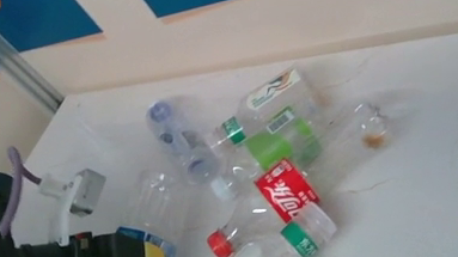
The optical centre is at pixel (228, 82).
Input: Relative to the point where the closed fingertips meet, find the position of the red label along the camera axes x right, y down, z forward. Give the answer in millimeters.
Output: (57, 75, 407)
